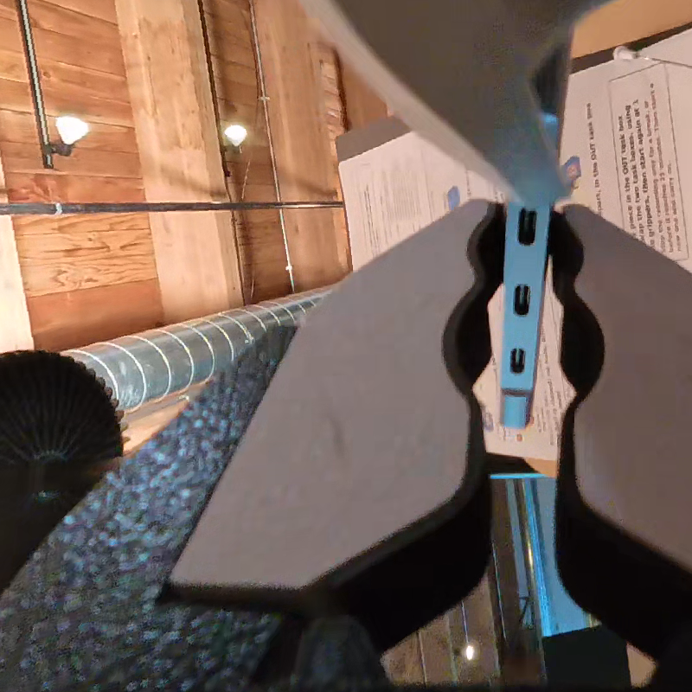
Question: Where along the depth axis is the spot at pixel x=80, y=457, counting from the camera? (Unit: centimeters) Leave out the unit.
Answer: 136.8

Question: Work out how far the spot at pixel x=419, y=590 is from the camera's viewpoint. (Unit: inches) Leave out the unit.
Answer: 2.9

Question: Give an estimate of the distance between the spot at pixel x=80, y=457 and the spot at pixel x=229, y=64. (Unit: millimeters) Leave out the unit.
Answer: 3673

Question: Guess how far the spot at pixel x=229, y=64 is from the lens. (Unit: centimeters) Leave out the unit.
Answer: 447.2

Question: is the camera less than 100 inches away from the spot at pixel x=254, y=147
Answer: no

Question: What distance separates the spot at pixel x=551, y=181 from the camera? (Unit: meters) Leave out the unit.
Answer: 0.082

